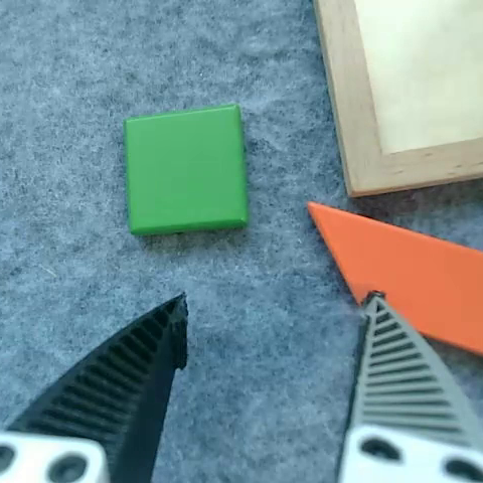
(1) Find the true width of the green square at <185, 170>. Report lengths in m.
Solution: Probably around 0.03 m.
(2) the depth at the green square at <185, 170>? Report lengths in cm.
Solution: I'd estimate 13 cm.
